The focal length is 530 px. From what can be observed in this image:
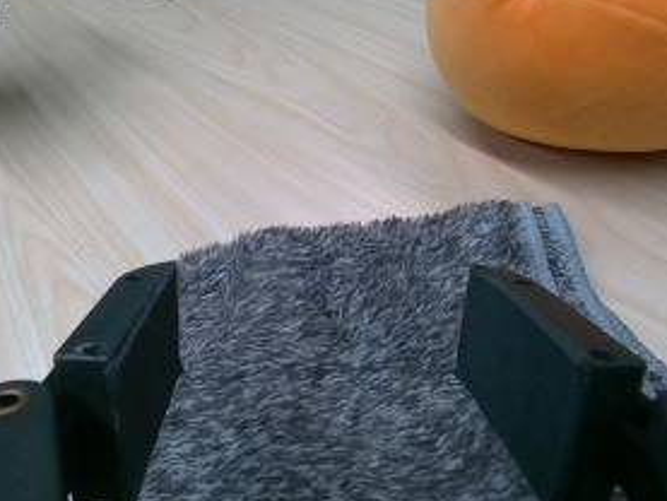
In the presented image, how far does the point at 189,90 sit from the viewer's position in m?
0.32

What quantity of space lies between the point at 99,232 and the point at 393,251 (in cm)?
14.0

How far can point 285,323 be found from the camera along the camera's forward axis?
16.7 cm

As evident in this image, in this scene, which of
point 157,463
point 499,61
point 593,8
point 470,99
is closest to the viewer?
point 157,463

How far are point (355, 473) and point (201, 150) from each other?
0.20 meters

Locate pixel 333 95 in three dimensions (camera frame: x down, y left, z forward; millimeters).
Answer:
(-88, 1, 301)

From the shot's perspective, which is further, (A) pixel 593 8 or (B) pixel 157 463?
(A) pixel 593 8

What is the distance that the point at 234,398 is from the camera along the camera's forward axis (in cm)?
14.6

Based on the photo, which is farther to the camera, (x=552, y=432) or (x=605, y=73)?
(x=605, y=73)

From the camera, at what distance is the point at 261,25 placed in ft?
1.24

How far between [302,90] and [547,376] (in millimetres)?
261

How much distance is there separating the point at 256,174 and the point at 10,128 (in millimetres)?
180

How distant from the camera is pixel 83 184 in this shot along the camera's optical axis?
0.27 metres

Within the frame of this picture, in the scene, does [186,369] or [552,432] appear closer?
[552,432]

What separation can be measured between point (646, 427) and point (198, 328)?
0.13 meters

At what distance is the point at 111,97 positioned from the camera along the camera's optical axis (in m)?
0.33

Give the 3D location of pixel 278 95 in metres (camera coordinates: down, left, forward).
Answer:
(-0.091, 0.033, 0.307)

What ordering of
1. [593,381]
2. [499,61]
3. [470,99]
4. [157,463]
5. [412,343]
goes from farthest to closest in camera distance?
1. [470,99]
2. [499,61]
3. [412,343]
4. [157,463]
5. [593,381]

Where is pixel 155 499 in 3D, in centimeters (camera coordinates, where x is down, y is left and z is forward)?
(6.2, 4.4, 12.5)

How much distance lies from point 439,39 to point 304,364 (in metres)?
0.15

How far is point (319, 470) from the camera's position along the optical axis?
13.4 centimetres

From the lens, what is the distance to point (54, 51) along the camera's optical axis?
1.271 feet

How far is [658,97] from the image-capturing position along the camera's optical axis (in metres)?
0.20
